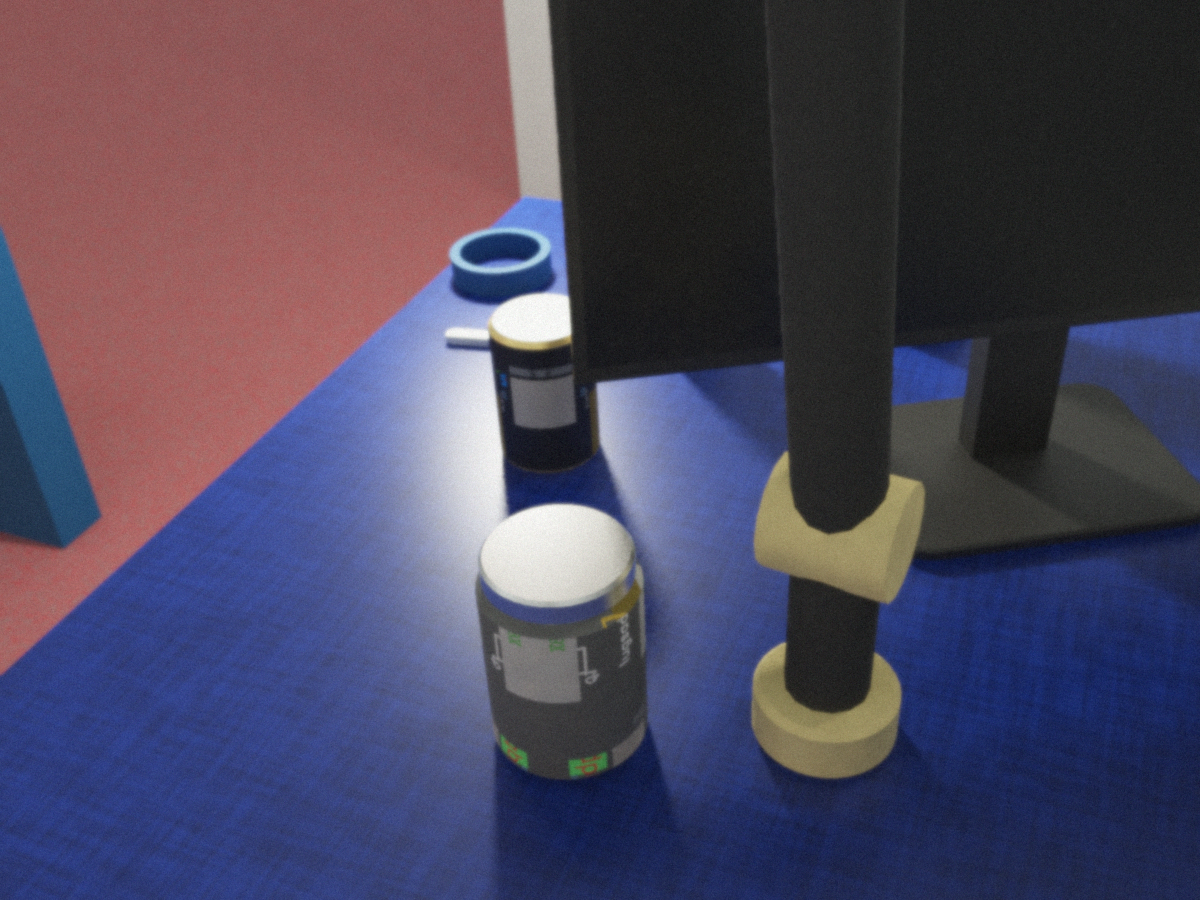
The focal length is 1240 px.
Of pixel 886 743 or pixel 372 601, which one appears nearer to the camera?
pixel 886 743

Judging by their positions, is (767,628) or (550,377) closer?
(767,628)

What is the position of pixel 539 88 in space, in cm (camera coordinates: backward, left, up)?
(-270.9, 13.2, 78.9)

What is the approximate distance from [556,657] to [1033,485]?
0.401m

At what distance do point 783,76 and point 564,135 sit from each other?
27.7 centimetres

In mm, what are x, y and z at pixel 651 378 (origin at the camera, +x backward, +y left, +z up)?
(-997, -41, 57)

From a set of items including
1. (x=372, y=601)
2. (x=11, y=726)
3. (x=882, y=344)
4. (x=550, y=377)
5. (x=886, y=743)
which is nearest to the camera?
(x=882, y=344)

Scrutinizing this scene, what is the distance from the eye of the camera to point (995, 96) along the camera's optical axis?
0.709m

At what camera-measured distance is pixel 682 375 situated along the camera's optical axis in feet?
3.276

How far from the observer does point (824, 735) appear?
639mm

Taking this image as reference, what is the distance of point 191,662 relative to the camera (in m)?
0.753

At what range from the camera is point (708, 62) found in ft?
2.208

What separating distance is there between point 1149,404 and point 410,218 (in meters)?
2.153

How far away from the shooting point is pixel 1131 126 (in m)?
0.733

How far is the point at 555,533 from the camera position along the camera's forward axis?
636 mm

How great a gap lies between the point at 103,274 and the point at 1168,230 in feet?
7.851

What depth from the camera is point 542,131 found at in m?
2.765
